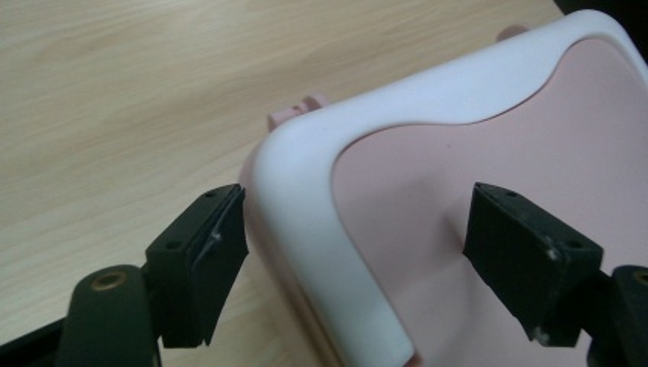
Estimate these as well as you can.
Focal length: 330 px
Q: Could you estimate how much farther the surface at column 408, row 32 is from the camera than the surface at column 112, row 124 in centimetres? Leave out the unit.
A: 11.4
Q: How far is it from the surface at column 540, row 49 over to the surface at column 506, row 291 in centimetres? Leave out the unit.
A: 11.7
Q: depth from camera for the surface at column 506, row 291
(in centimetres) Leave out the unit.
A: 8.1
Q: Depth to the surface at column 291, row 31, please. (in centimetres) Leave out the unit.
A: 30.4
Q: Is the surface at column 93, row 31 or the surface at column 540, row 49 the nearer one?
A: surface at column 540, row 49
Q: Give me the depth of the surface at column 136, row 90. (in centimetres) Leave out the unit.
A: 24.6
